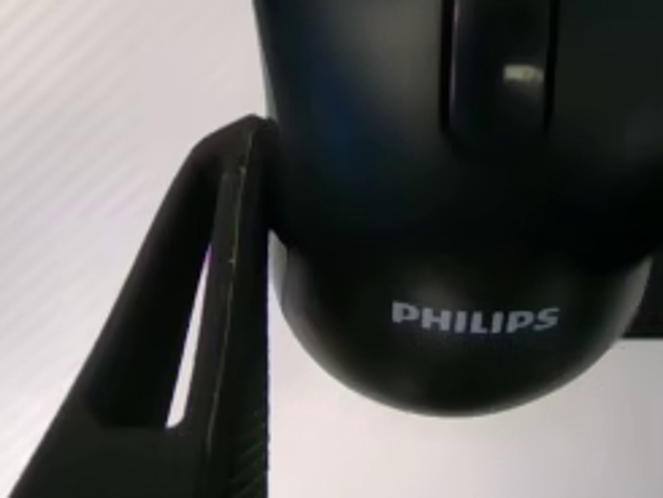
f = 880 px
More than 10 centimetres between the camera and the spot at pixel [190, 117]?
Yes
